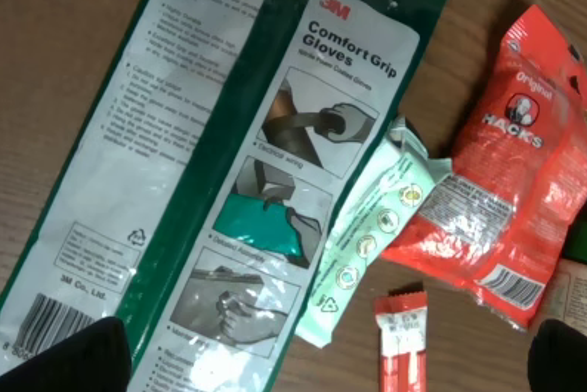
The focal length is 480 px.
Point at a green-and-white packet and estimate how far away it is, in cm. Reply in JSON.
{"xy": [399, 176], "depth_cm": 25.5}
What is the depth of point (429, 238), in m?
0.27
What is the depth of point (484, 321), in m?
0.31
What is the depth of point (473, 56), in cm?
29.2
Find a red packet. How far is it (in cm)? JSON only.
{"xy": [399, 309], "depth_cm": 28.5}
